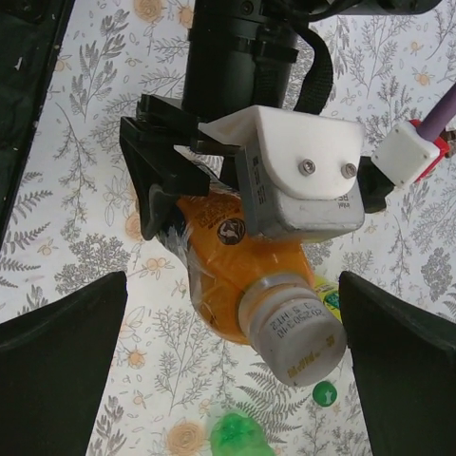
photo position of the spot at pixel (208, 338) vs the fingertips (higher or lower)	lower
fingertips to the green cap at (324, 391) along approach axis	66 millimetres
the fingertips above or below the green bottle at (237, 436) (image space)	above
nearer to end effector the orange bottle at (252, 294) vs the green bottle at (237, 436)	the orange bottle
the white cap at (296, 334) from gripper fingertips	37 millimetres
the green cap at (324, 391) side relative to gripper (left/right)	right
